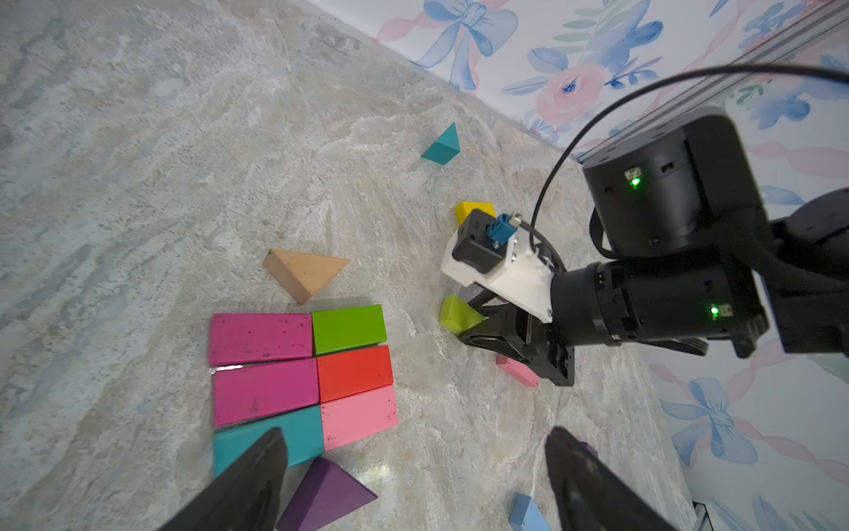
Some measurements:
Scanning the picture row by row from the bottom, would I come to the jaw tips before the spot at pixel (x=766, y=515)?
no
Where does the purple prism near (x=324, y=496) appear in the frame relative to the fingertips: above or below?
below
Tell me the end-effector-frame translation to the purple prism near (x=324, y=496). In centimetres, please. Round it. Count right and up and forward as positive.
-6, -10, 4
